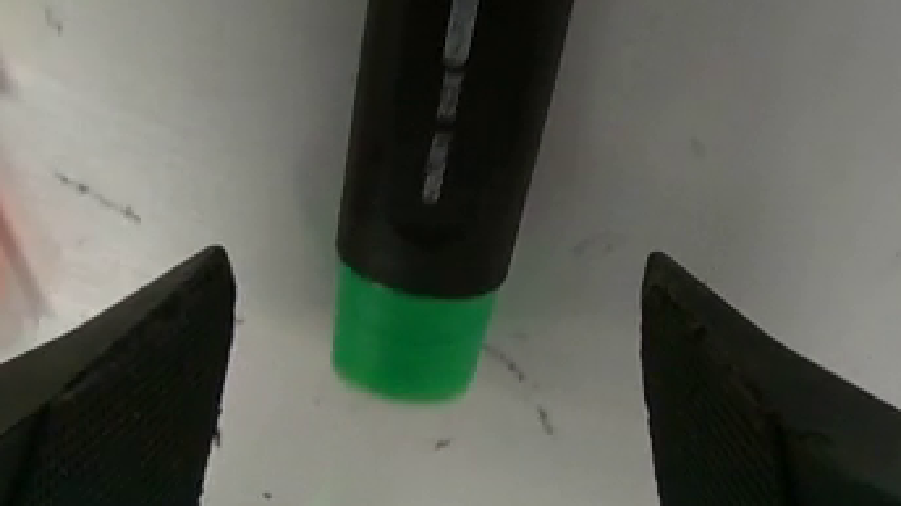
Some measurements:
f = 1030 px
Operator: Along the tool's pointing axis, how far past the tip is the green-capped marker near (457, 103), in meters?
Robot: Looking down the gripper's axis, the fingertips are behind the green-capped marker near (457, 103) by 0.009m.
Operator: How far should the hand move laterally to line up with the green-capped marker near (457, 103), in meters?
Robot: With respect to the gripper tips, the lateral displacement of the green-capped marker near (457, 103) is 0.004m right.
